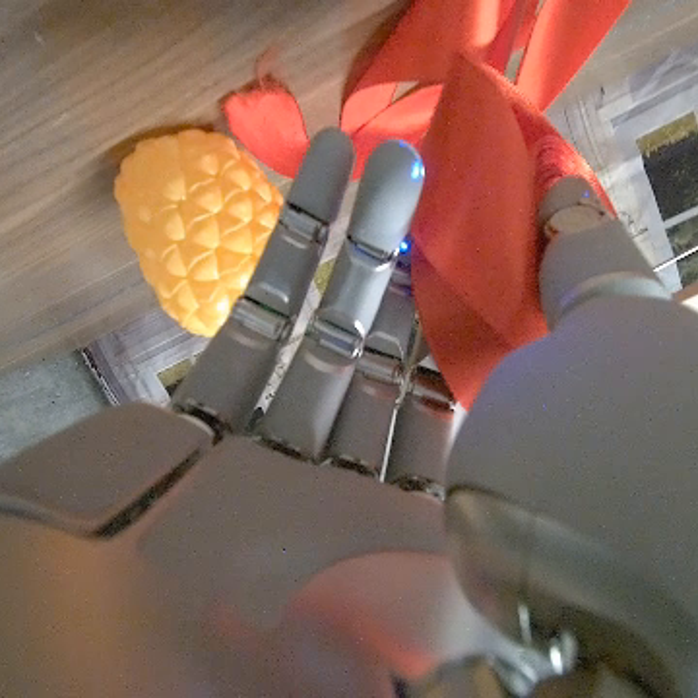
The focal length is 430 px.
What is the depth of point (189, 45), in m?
0.164
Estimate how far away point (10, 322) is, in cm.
42.5
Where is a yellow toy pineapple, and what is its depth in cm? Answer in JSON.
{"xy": [196, 194], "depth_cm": 20.8}
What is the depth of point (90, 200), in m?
0.251
